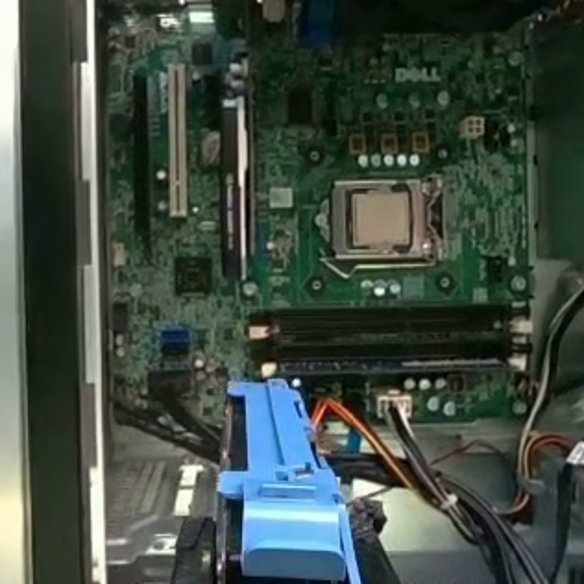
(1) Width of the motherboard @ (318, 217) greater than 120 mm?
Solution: yes
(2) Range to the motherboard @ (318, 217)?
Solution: 0.420 m
